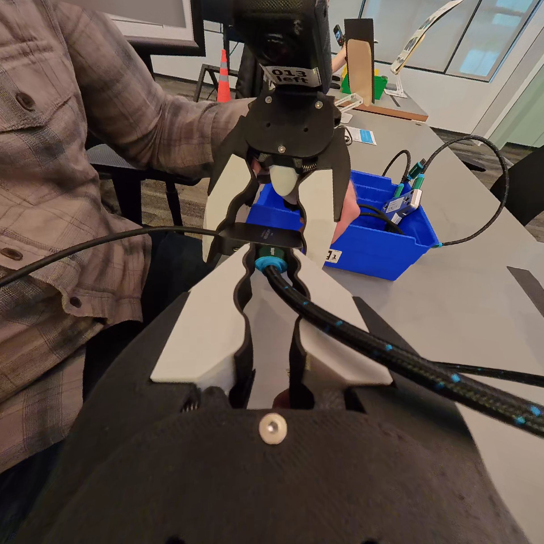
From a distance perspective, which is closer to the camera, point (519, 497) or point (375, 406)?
point (375, 406)

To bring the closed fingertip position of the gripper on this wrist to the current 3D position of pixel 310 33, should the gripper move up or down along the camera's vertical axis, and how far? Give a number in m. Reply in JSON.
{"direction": "up", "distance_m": 0.099}

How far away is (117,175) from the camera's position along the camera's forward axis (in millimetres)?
446

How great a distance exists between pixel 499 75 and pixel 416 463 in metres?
5.786

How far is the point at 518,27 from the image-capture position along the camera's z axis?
10.557ft

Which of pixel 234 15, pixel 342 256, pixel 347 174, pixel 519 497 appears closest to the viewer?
pixel 234 15

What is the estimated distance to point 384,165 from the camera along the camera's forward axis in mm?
834

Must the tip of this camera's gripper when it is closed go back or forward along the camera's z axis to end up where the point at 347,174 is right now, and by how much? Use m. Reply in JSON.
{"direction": "forward", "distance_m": 0.020}

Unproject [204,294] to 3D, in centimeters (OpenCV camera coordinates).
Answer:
(-2.8, 0.9, 9.4)

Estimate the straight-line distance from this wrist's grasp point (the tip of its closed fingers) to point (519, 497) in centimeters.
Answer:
35.0

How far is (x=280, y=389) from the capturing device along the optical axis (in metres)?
0.268

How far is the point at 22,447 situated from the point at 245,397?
8.30 inches

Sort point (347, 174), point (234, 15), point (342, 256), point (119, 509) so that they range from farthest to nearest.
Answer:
point (342, 256), point (347, 174), point (234, 15), point (119, 509)

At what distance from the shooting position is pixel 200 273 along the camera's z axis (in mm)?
409

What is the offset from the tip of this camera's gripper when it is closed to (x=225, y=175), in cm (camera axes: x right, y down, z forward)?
(-3.9, -6.6, 3.7)

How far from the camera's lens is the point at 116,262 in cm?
30.3

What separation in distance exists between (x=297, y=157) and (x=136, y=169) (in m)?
0.355

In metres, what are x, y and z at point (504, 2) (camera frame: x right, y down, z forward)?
(3.147, -3.654, 3.093)

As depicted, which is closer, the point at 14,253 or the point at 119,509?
the point at 119,509

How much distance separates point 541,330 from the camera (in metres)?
0.380

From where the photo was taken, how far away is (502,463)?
0.244 m

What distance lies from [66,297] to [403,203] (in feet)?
1.654

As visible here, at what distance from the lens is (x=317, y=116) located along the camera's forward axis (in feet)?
0.570

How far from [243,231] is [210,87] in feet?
15.964

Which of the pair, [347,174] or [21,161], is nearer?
[347,174]

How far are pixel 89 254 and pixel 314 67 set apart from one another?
0.869 feet

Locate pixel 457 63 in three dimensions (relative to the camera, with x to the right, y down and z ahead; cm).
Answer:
(288.7, -325.8, 355.9)
